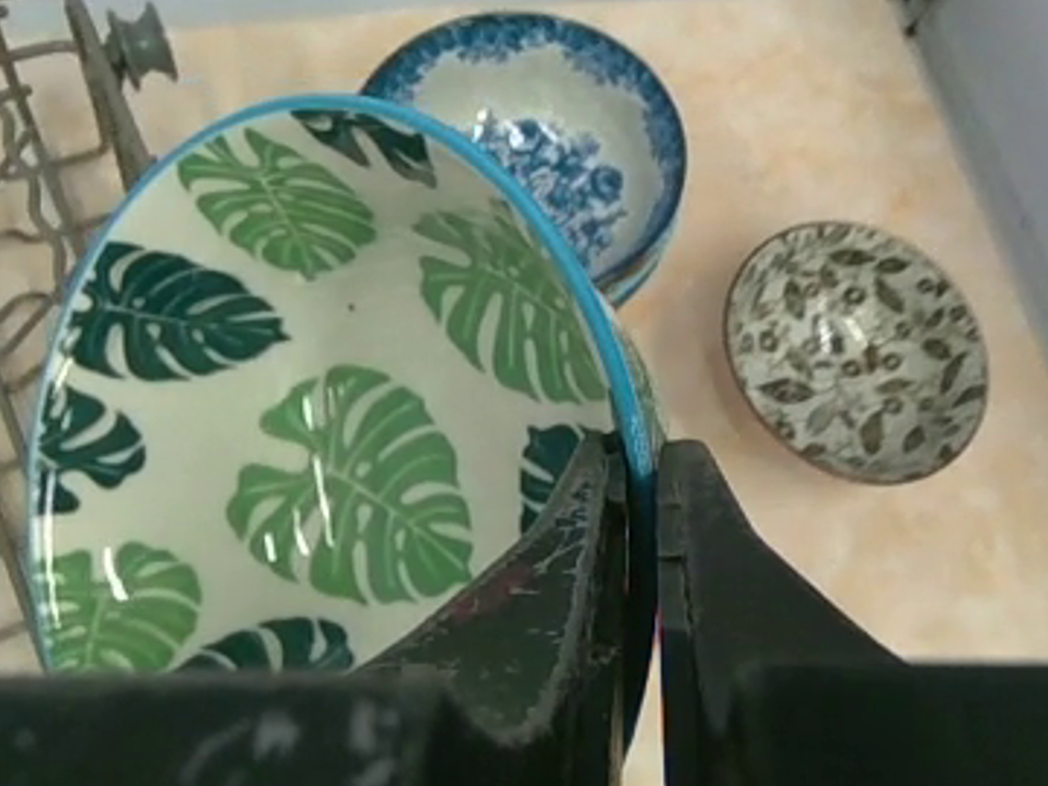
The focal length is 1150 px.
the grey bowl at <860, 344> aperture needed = 12 centimetres.
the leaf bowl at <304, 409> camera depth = 20 centimetres.
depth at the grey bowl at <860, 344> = 52 centimetres.
